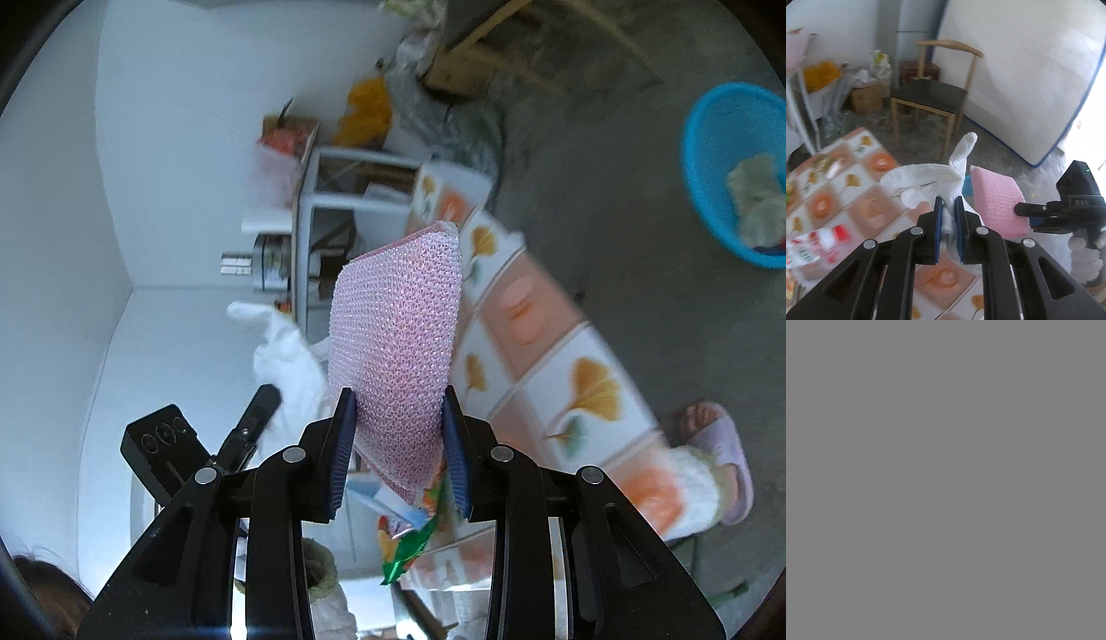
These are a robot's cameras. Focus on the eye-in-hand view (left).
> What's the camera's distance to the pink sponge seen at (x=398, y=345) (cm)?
11.0 cm
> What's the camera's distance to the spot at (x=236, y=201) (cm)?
196.5 cm
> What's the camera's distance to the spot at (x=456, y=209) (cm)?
34.0 cm
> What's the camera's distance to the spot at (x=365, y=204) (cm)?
90.8 cm
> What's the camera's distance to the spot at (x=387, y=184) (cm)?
151.0 cm
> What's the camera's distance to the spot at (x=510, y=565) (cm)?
4.2 cm
